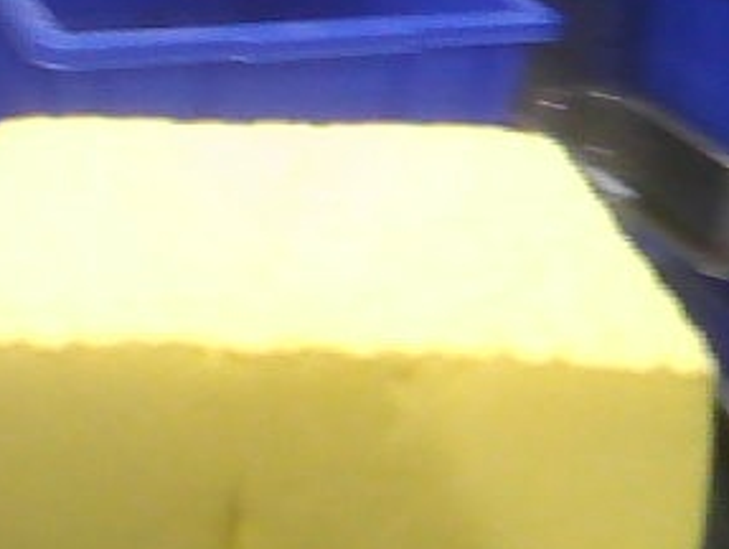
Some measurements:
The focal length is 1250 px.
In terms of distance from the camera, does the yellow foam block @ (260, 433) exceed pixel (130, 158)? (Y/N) N
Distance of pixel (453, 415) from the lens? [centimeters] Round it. 8 centimeters
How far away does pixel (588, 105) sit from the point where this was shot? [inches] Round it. 38 inches
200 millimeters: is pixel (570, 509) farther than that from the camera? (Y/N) N
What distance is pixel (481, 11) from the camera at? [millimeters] 800 millimeters
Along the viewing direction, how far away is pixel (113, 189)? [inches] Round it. 4 inches
